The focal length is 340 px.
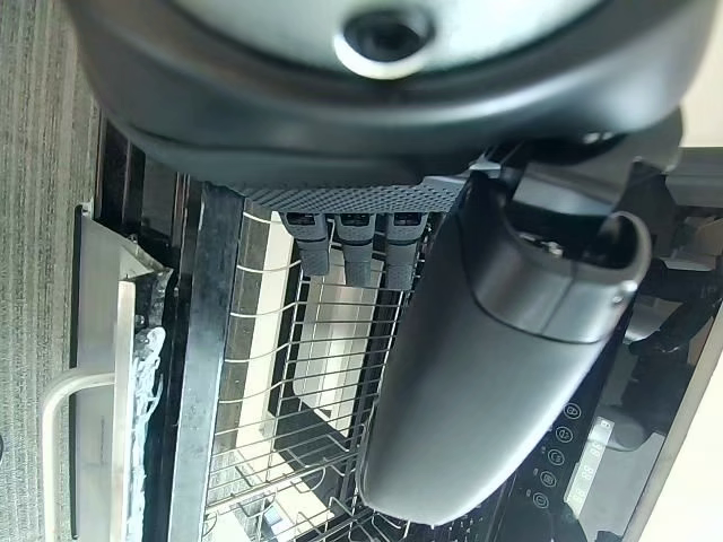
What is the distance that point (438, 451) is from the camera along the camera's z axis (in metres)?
0.072

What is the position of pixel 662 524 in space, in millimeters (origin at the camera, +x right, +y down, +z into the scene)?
(201, 170, 242)

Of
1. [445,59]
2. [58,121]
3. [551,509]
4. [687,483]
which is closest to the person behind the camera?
[445,59]

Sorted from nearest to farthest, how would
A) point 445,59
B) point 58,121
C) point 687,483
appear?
point 445,59
point 687,483
point 58,121

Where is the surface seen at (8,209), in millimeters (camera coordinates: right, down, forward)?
(-512, -105, 465)

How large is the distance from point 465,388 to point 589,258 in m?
0.030

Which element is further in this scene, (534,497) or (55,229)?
(55,229)

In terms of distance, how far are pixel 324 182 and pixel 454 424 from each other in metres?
0.053

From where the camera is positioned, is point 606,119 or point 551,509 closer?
point 606,119

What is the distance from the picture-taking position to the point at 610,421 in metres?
0.281

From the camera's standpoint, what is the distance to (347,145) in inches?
2.10

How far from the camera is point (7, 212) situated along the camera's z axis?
18.35 inches

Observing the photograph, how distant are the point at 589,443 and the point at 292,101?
1.146 ft

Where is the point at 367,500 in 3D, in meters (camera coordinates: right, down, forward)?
(-0.003, 0.055, 0.088)

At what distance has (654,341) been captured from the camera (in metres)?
0.260

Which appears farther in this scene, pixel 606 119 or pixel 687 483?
pixel 687 483

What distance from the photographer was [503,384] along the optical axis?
0.061m

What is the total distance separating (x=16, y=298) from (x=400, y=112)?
701 millimetres

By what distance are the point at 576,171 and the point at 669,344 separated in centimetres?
27.9

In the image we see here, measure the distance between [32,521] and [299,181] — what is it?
0.904 metres

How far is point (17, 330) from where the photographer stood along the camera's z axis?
19.98 inches

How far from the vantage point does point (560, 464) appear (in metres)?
0.310

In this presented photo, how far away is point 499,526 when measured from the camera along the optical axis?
34.9 centimetres
